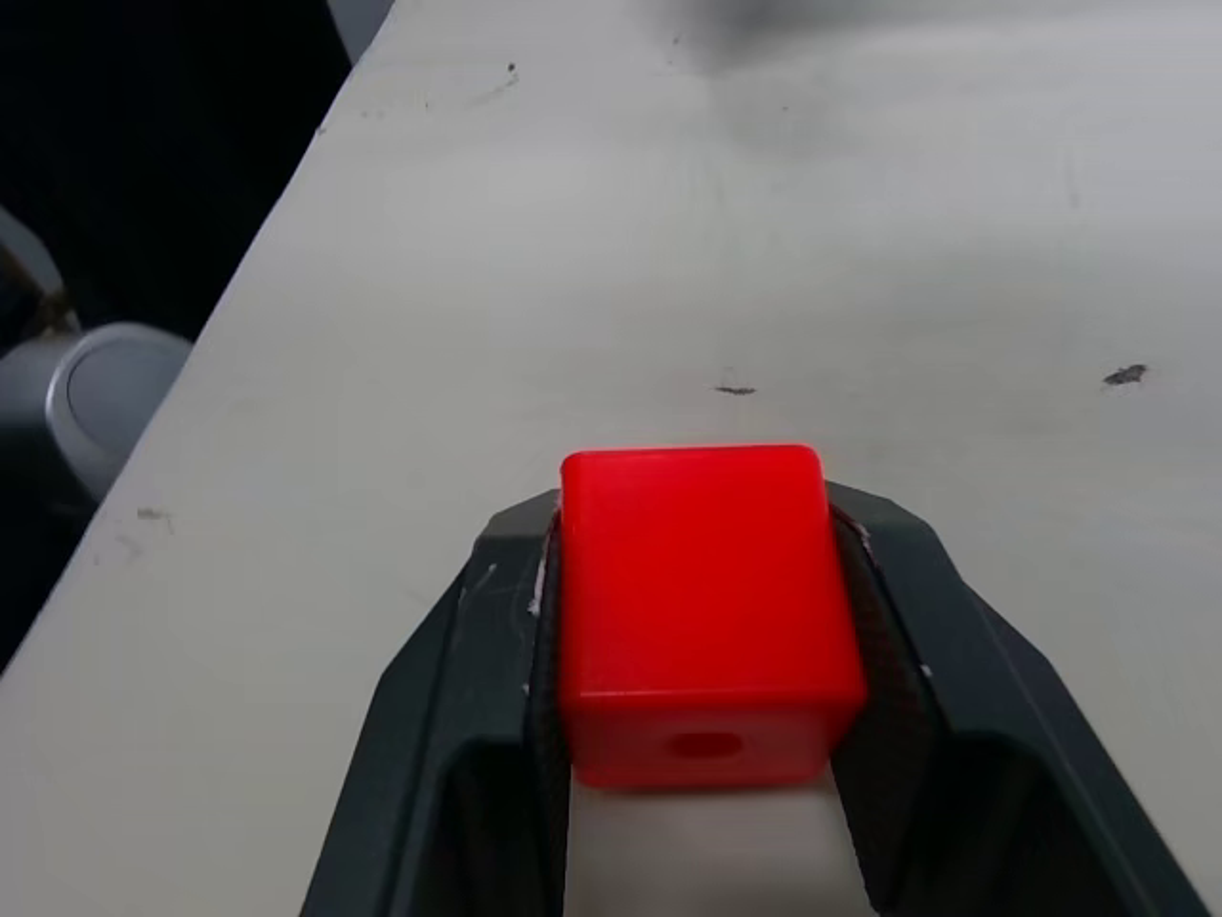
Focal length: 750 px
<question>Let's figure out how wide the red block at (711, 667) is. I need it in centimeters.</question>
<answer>Around 2.8 centimeters across.</answer>
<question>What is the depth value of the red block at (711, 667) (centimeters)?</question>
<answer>7.0 centimeters.</answer>
